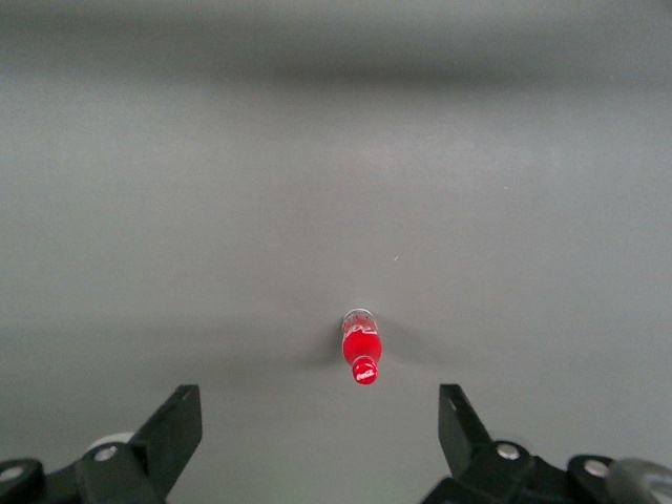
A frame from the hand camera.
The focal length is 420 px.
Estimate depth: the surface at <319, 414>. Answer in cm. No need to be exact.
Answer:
about 66 cm
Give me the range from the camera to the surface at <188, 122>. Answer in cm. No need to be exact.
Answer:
about 60 cm
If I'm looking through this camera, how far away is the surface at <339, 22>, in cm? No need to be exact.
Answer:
about 58 cm
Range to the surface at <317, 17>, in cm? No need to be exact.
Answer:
about 58 cm
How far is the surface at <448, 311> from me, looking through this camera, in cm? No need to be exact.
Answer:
about 64 cm
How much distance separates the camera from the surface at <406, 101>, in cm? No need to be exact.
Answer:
about 60 cm
